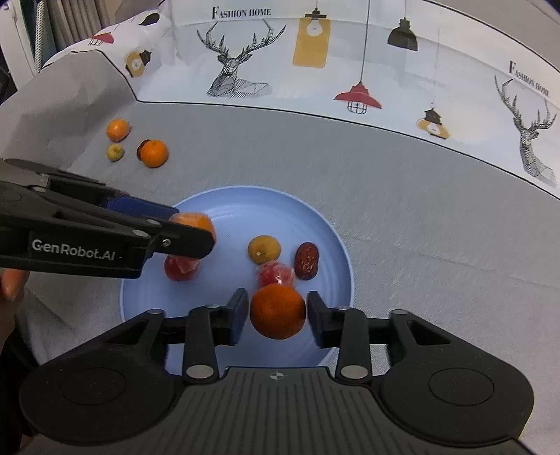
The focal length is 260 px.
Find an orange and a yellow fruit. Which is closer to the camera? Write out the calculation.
Orange: pixel (277, 316), depth: about 13.0 cm
Yellow fruit: pixel (263, 248), depth: about 22.5 cm
Depths: 13.0 < 22.5
Closer: orange
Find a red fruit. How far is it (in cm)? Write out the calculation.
Position in the image: (273, 272)
Edge pixels: (257, 274), (294, 273)
Apparent span = sqrt((294 - 257)^2 + (274 - 273)^2) = 37 px
Actual span: about 3.0 cm
Depth = focal length * actual span / apparent span = 260 * 3.0 / 37 = 21.1 cm
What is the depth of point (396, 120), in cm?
36.9
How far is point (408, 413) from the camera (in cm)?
3.9
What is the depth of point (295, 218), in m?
0.25
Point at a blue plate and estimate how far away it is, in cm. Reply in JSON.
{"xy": [242, 214], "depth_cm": 26.5}
